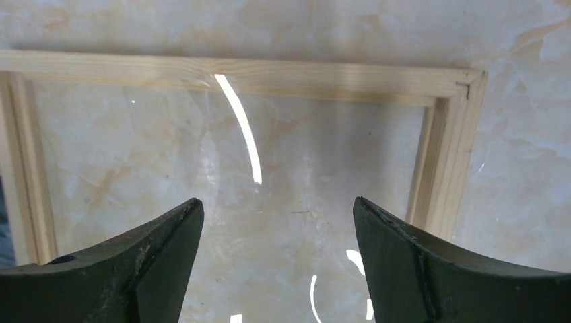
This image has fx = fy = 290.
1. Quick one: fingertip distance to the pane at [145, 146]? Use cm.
12.8
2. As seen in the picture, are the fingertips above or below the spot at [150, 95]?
below
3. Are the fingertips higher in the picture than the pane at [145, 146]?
no
